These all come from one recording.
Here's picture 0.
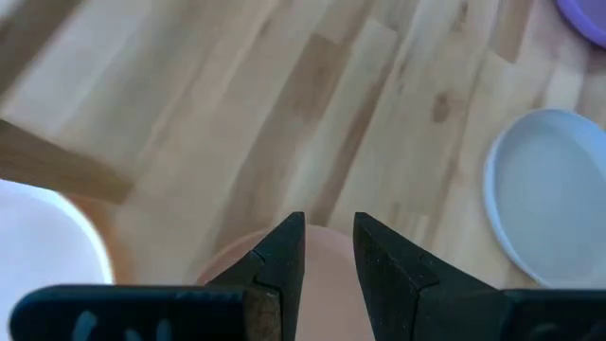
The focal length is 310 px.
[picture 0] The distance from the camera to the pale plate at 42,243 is 0.22 m.
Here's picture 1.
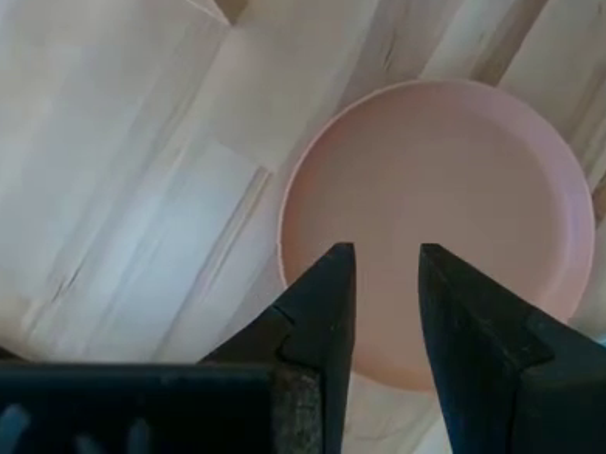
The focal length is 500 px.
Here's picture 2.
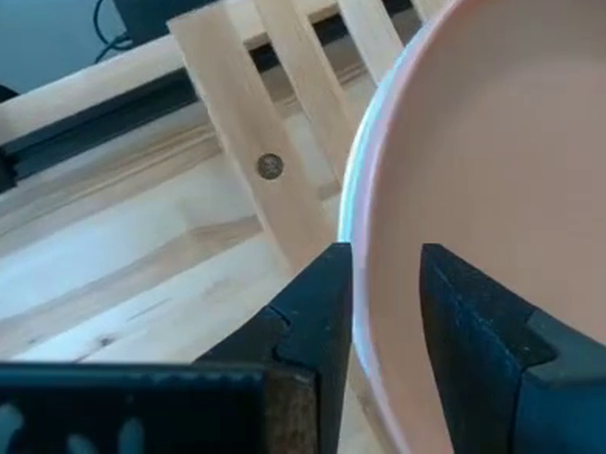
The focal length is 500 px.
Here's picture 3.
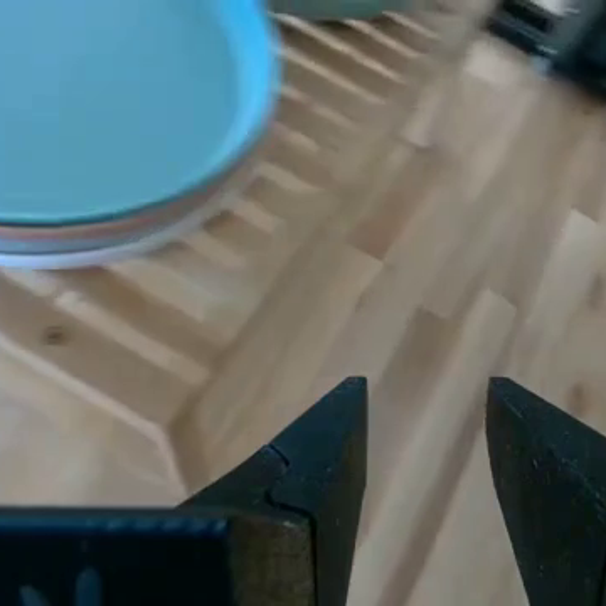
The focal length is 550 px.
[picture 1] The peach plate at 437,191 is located 0.21 m from the end effector's fingertips.
